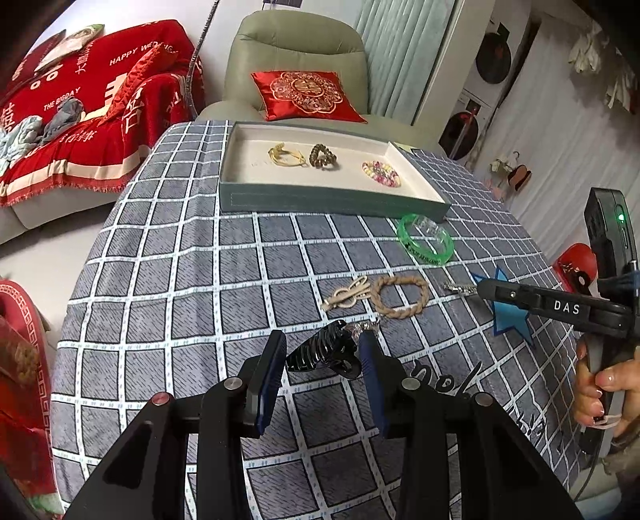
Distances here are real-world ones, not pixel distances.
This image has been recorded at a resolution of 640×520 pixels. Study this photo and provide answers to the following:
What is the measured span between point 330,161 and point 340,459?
33.6 cm

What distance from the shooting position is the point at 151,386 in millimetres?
119

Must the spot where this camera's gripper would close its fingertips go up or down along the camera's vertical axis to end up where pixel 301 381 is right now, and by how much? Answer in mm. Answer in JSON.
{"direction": "down", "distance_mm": 35}

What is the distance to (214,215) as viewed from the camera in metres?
0.23

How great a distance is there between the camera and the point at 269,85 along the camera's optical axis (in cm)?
79.1

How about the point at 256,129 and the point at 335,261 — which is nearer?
the point at 335,261

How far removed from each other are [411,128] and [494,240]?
33.25 inches

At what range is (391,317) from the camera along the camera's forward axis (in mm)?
196

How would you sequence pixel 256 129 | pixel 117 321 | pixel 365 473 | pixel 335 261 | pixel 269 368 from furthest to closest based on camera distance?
1. pixel 256 129
2. pixel 335 261
3. pixel 117 321
4. pixel 365 473
5. pixel 269 368

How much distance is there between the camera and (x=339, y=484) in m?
0.11

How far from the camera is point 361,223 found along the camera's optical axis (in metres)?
0.27

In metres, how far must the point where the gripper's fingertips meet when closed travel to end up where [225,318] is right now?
0.08

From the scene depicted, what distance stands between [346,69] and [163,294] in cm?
140.3

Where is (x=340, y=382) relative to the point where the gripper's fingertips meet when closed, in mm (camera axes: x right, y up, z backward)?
(12, -38, -23)

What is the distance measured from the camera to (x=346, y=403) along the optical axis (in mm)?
145

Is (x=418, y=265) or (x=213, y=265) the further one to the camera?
(x=418, y=265)

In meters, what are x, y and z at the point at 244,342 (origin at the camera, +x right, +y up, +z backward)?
(-0.053, -0.047, -0.157)

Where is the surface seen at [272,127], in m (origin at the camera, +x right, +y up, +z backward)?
(-0.084, 0.241, -0.351)

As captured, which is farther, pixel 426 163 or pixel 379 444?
pixel 426 163

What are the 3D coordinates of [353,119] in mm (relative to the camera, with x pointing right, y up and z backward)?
(126, 634, -866)

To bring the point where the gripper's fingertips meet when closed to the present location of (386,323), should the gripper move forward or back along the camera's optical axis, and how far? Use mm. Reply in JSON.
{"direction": "forward", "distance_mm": 63}

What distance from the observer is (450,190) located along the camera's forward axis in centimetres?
42.6

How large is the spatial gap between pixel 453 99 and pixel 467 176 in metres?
0.99

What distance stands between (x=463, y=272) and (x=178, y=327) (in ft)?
0.97

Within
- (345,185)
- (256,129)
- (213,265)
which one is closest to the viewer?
(213,265)

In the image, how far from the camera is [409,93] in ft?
3.25

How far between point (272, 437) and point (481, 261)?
12.67 inches
